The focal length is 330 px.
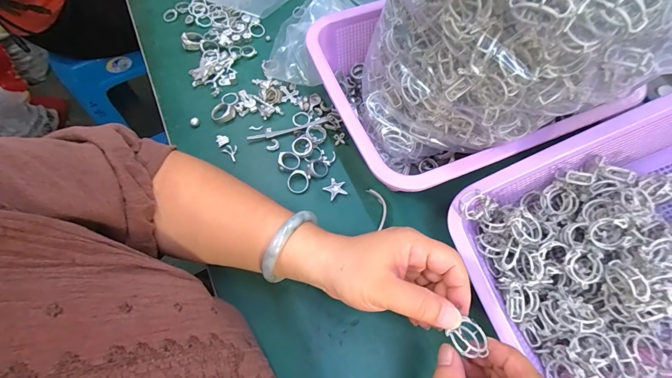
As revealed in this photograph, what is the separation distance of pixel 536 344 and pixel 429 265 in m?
0.120

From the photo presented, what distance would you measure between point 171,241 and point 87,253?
84mm

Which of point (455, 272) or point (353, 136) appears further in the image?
point (353, 136)

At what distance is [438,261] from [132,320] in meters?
0.197

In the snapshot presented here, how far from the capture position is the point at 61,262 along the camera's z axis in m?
0.182

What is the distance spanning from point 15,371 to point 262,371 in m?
0.148

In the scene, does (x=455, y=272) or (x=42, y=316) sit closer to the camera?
(x=42, y=316)

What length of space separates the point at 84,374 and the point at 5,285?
0.055m

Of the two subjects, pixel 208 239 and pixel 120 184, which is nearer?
pixel 120 184

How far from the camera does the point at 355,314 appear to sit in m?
0.309

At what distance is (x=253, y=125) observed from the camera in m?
0.390

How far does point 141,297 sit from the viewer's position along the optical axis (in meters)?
0.201

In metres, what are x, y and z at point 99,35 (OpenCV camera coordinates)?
(-0.498, -0.324, 0.694)

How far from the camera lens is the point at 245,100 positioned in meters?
0.402

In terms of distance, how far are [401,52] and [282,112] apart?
0.576 feet

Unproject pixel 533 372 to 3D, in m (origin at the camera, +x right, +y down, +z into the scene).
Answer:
(0.118, 0.110, 0.196)

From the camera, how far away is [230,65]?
425 mm

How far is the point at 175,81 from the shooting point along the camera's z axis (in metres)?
0.415

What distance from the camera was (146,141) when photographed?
0.298 m

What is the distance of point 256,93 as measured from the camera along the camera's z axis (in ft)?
1.339

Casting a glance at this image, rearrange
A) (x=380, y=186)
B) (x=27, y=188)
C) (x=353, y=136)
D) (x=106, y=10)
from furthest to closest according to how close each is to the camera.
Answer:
1. (x=106, y=10)
2. (x=380, y=186)
3. (x=353, y=136)
4. (x=27, y=188)

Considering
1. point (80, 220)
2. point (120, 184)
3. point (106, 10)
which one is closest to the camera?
point (80, 220)

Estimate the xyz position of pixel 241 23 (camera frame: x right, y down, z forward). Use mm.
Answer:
(-130, -228, 452)
